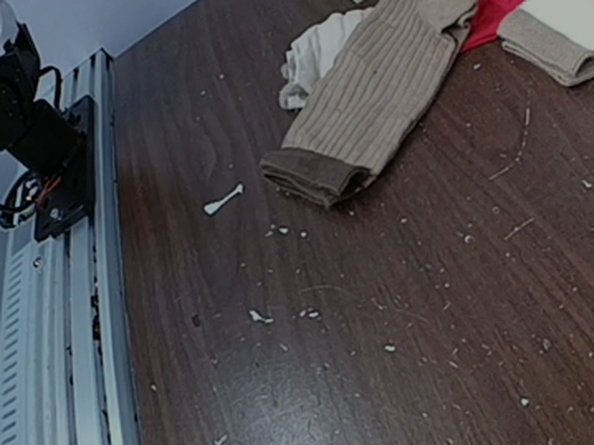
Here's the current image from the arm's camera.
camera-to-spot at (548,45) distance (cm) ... 31.2
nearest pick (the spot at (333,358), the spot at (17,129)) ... spot at (333,358)
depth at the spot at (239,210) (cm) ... 37.6
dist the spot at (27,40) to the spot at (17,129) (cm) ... 8.5
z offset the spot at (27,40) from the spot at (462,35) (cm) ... 10.5
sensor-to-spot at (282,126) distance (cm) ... 40.5
